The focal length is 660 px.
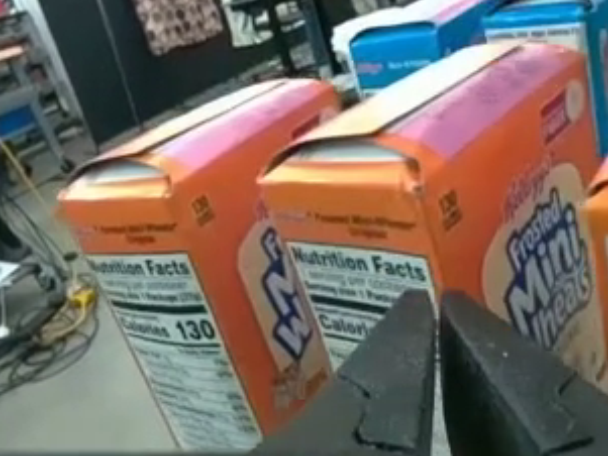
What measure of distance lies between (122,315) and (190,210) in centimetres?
4.2

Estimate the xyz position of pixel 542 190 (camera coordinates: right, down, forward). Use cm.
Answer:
(4.7, -0.7, 12.5)

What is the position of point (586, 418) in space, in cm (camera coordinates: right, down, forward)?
(2.8, 1.9, 6.2)

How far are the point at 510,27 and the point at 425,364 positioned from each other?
0.163m

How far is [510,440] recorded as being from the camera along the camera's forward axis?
65 millimetres

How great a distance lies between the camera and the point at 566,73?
12.9cm

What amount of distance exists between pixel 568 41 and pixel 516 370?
15.2cm

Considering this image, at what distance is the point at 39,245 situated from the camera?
3394 millimetres

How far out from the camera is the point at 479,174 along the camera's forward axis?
11.2 cm

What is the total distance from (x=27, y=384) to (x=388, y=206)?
2.537m

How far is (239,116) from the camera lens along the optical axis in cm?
17.2

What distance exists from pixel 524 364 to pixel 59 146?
17.322 ft

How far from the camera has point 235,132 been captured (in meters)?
0.164

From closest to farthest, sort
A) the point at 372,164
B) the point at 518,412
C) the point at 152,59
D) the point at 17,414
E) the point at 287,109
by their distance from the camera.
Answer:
the point at 518,412, the point at 372,164, the point at 287,109, the point at 17,414, the point at 152,59

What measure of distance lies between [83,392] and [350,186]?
2296 millimetres

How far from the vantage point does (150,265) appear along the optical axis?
15.6 centimetres

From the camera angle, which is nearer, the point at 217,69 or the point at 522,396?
the point at 522,396

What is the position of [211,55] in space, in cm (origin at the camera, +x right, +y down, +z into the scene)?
(-78.4, -148.7, 568.6)

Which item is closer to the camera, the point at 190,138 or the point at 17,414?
the point at 190,138

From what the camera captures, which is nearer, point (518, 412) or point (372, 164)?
point (518, 412)

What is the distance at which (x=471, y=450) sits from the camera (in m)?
0.081

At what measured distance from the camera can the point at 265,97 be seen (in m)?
0.183

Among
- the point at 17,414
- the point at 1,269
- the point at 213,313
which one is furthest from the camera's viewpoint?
the point at 1,269
